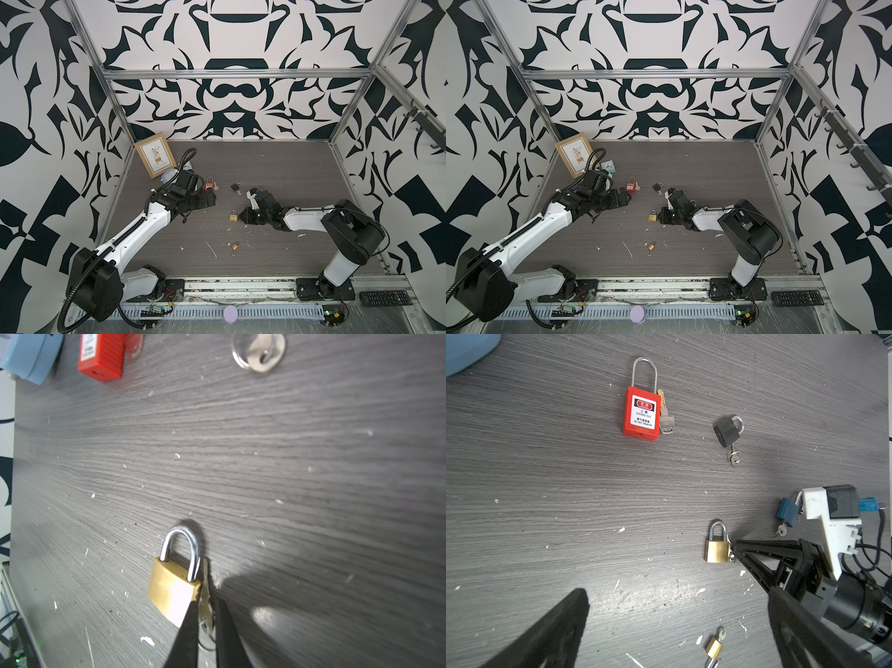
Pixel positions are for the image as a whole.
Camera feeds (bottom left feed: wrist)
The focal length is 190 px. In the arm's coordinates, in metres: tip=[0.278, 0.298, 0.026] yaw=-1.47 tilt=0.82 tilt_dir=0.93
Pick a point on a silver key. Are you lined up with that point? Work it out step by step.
Silver key: at (206, 586)
Spot straight below the gripper: (215, 603)
Offset right in the image: about -0.006 m
Offset up in the image: about 0.008 m
Image right, in the arm's axes = (cos(yaw), sin(yaw)) = (cos(-1.47), sin(-1.47)) = (0.101, -0.995)
Image up, in the arm's axes = (-sin(yaw), cos(yaw)) = (0.995, 0.101)
Move = offset right * image right + offset up * image up = -0.006 * (0.101, -0.995) + 0.008 * (0.995, 0.101) = (0.007, 0.007) m
Target = tip + move = (0.278, 0.298) + (0.007, 0.007) = (0.285, 0.305) m
Length of the move = sqrt(0.007^2 + 0.007^2) = 0.010 m
Lined up (within 0.02 m)? 0.010 < 0.02, so yes
